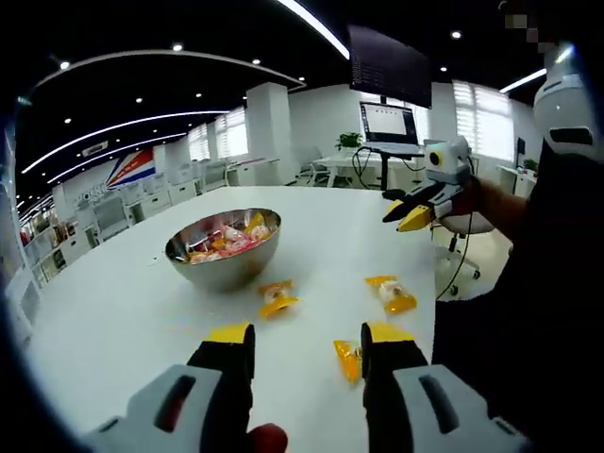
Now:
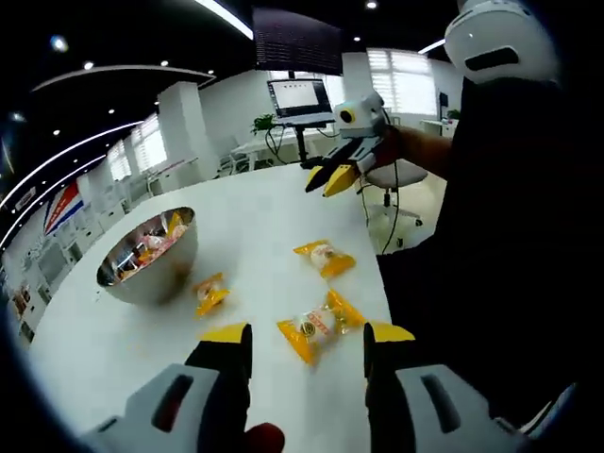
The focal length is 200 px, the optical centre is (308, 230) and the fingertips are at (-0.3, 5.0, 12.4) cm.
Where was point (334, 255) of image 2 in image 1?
[401, 293]
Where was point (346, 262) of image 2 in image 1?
[409, 302]
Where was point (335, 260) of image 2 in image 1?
[400, 299]
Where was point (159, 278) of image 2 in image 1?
[229, 270]
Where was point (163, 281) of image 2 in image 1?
[233, 274]
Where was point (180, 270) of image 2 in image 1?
[254, 268]
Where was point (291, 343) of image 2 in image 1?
[342, 361]
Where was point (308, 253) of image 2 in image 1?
[377, 285]
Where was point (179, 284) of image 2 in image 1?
[247, 280]
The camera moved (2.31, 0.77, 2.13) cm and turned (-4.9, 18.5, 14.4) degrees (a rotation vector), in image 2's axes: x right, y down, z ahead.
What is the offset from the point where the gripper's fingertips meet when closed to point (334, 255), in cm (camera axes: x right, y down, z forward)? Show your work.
Match in image 1: (401, 293)
Lens distortion: too large to triangulate
Depth by eye ≈ 24.4 cm
Right of the camera = (x - centre x) * depth / focal length = (334 - 308) * 24.4 / 200 = 3.2 cm
Down from the camera = (y - centre y) * depth / focal length = (255 - 230) * 24.4 / 200 = 3.0 cm
From the fingertips = (right, down, depth) - fingertips = (3.2, 3.0, 24.4) - (-0.3, 5.0, 12.4) = (3.5, -2.0, 12.0) cm
Is that point where the fingertips would close? no
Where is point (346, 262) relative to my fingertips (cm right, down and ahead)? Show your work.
Match in image 1: (409, 302)
Lens distortion: too large to triangulate
Depth by eye ≈ 24.2 cm
Right of the camera ≈ 4.8 cm
Down from the camera ≈ 4.0 cm
From the fingertips = (right, down, depth) - fingertips = (4.8, 4.0, 24.2) - (-0.3, 5.0, 12.4) = (5.1, -1.0, 11.8) cm
Is that point where the fingertips would close? no
